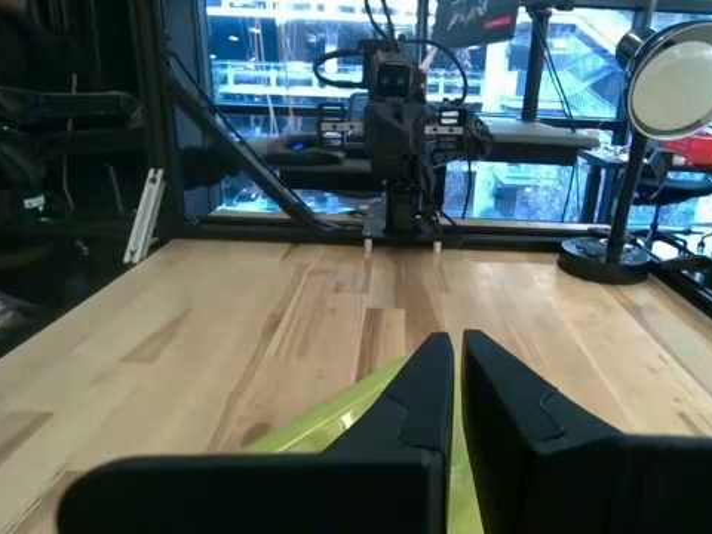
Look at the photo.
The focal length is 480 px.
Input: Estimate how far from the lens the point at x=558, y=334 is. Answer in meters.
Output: 0.488 meters
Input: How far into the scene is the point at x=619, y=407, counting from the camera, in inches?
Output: 14.7 inches
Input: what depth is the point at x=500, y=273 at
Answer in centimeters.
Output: 65.1 centimeters
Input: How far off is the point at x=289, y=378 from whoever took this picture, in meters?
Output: 0.419 meters
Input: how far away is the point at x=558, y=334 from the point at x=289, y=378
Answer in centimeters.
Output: 28.0 centimeters
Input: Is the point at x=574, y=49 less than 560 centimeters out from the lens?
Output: Yes
